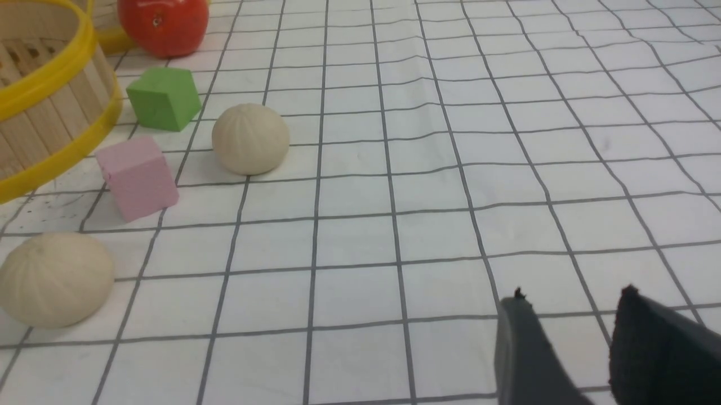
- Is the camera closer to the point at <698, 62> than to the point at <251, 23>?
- Yes.
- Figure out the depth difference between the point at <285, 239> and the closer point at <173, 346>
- Around 5.0 cm.
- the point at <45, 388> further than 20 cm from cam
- Yes.
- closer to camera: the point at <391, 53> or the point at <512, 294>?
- The point at <512, 294>.
